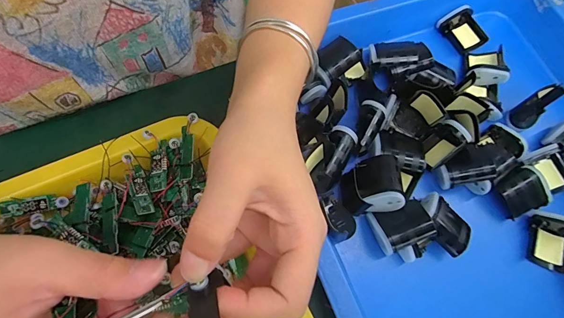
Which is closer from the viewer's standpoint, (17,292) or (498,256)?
(17,292)

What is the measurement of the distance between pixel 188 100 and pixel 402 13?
0.222 meters

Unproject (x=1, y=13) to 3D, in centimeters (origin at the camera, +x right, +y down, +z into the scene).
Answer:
(-15.8, -8.2, 19.2)

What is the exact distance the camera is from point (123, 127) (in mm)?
300

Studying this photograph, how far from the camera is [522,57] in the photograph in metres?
0.377

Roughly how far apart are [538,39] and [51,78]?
0.456m

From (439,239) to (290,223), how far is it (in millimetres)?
170

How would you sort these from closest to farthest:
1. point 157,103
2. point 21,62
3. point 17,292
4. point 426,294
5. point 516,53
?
1. point 17,292
2. point 21,62
3. point 426,294
4. point 157,103
5. point 516,53

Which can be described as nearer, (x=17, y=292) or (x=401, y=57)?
(x=17, y=292)

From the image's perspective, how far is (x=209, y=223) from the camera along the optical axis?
13.8 centimetres

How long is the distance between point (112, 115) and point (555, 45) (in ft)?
1.435

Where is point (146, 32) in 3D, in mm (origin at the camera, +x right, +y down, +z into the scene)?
(-100, -93, 252)

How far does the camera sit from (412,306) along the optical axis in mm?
275

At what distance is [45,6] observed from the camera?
0.202m

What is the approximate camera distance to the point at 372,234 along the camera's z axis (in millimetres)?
284

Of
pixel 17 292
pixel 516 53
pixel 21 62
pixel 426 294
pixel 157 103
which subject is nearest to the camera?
pixel 17 292

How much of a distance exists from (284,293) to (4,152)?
27.1cm

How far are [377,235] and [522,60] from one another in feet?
0.892

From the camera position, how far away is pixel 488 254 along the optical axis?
294 mm

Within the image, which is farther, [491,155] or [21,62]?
[491,155]

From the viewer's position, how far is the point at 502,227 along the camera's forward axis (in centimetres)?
30.2

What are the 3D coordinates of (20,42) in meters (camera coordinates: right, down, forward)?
(-0.161, -0.071, 0.209)

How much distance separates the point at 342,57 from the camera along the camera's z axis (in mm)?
311
